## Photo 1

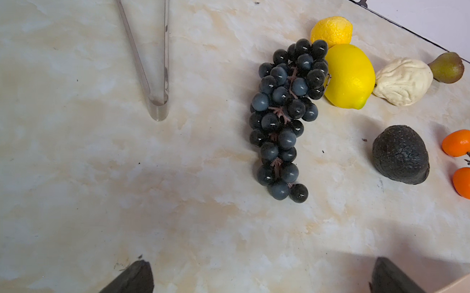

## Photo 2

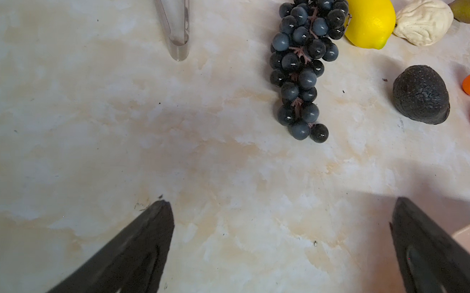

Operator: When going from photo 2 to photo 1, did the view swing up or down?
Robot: Up
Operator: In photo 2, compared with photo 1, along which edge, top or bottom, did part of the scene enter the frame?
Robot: Bottom
